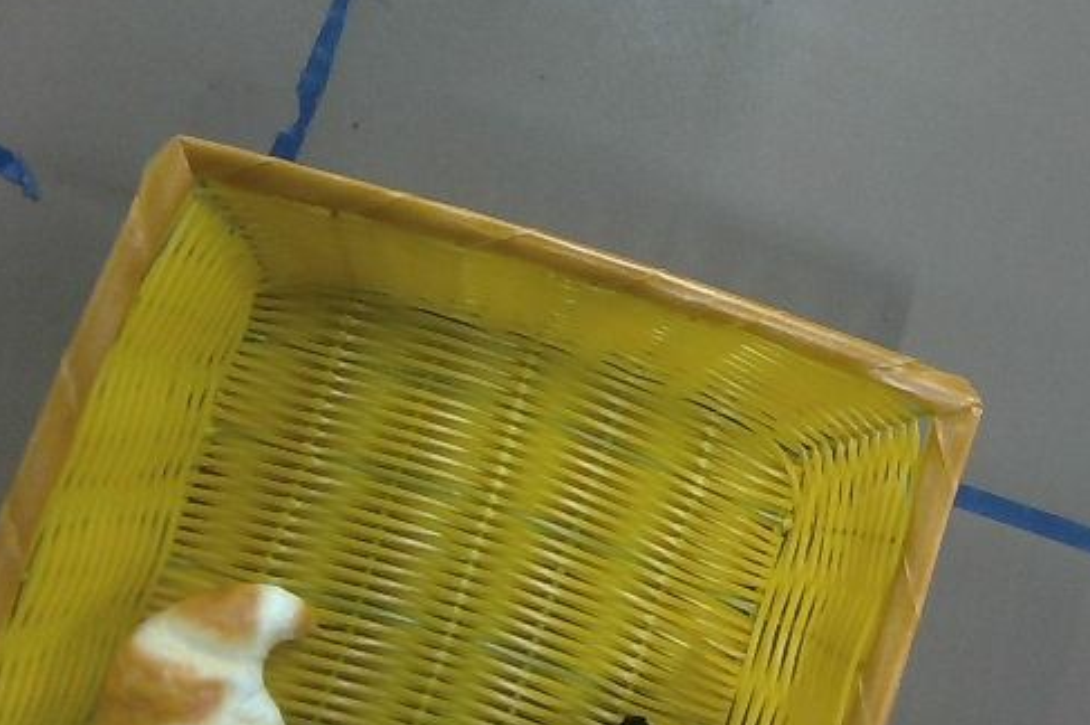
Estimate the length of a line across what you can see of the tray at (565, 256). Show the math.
Real size ≈ 28.1 cm
Edge pixels: (32, 437), (894, 694)
Apparent size = √((894 - 32)² + (694 - 437)²) = 899 px
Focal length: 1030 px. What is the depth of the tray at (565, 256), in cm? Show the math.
Depth = focal length × real size / apparent size = 1030 × 28.1 / 899 = 32.2 cm
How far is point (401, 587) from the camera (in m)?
0.38
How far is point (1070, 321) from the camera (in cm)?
43.9
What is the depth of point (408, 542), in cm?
37.7
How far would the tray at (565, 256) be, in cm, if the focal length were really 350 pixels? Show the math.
Depth = focal length × real size / apparent size = 350 × 28.1 / 899 = 10.9 cm
